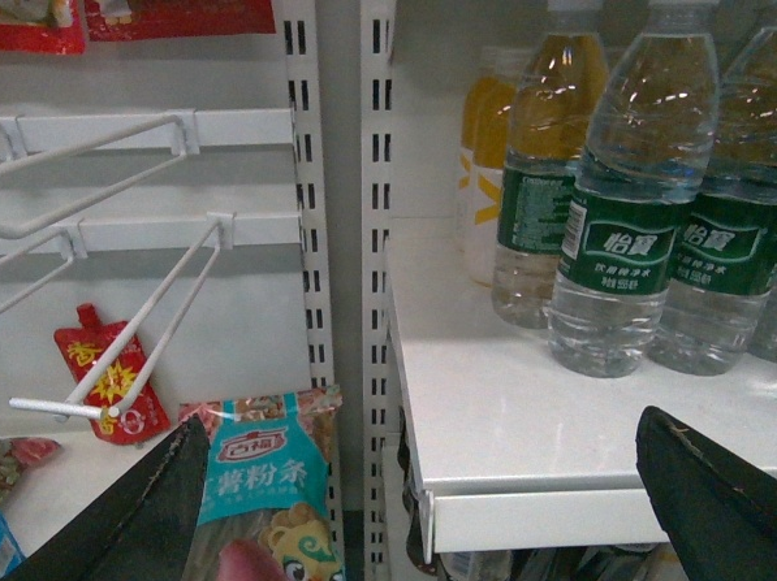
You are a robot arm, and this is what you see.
the snack packet at 262,519 side relative to gripper (left/right)	Left.
the snack packet at 262,519 along-axis distance ahead of gripper	0.25 m.
Tool tip up/down in camera frame to the snack packet at 262,519	Down.
